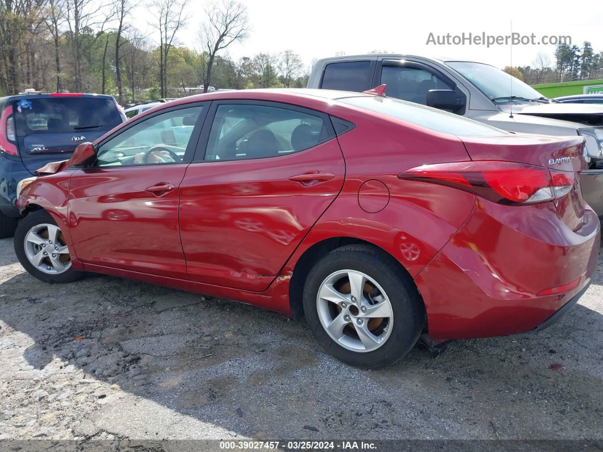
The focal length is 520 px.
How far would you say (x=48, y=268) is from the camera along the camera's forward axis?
4598mm

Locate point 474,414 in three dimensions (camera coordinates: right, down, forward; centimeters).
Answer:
(84, 92, 252)

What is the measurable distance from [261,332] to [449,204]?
1.62 metres

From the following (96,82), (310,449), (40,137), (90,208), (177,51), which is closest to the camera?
(310,449)

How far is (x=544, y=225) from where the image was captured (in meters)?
2.49

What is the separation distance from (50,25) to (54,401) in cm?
3536

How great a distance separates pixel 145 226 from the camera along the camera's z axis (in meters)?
3.70

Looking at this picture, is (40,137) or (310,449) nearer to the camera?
(310,449)

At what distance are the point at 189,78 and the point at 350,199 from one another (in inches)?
2155

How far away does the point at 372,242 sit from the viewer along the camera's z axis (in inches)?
106

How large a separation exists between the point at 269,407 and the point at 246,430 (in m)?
0.21

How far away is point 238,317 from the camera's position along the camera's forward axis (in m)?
3.75

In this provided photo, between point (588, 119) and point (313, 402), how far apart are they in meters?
3.62

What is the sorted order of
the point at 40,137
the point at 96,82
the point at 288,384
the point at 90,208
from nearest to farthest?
the point at 288,384 < the point at 90,208 < the point at 40,137 < the point at 96,82

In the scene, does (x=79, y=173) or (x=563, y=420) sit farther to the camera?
(x=79, y=173)

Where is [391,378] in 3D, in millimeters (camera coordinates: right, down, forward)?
(495, 845, 2857)

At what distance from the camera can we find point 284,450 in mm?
2311

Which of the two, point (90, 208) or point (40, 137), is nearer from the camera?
point (90, 208)

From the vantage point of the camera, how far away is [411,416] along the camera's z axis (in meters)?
2.51

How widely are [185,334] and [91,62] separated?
181 ft

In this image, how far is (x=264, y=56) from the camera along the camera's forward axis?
59.7 m

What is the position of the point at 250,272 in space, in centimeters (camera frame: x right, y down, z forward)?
(-32, 29, 326)

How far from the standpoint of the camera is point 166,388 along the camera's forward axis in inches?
111
